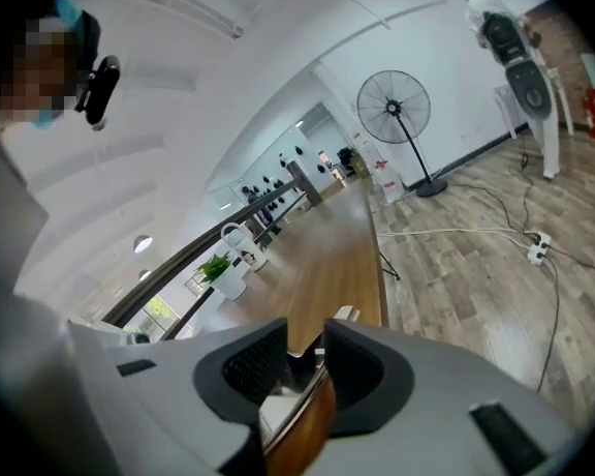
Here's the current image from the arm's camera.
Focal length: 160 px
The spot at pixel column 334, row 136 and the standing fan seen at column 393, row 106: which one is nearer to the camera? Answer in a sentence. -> Weighing the spot at pixel column 334, row 136 against the standing fan seen at column 393, row 106 for camera distance, the nearer is the standing fan seen at column 393, row 106.
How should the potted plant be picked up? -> Grip it gently by its white pot rather than by the leaves, and keep it upright.
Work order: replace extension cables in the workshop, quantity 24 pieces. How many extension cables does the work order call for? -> The work order calls for 24 pieces.
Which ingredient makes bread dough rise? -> Yeast
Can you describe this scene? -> A gripper's black fingers point along a long wooden tabletop in a bright room with white walls and a wood-look floor. There are a few items on the table, including a green plant, with a large fan standing nearby and cables running over the floor. Someone in white trousers is partly visible at the upper right.
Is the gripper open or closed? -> Slightly open
